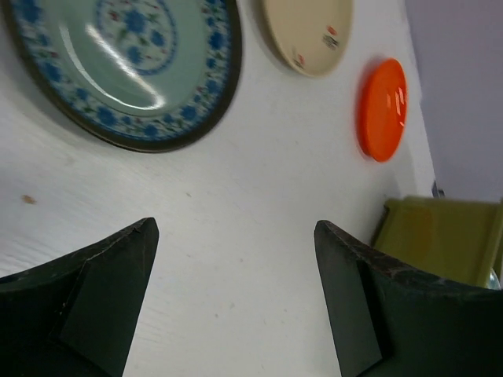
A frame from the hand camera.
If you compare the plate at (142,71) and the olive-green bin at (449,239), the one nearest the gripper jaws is the plate.
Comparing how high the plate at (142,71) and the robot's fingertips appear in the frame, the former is higher.
